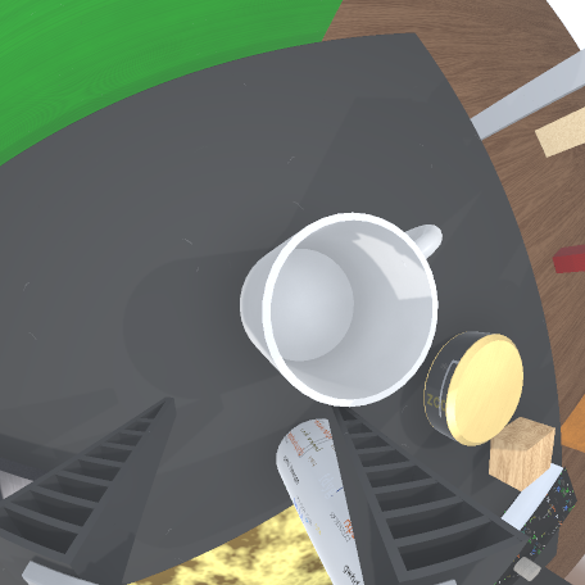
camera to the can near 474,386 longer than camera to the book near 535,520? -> no
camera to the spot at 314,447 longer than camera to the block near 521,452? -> no
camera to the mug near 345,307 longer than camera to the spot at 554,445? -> no
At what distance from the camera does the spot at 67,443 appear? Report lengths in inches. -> about 6.5 in
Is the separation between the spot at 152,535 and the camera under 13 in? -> yes
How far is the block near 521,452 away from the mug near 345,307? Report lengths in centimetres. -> about 20.3 cm
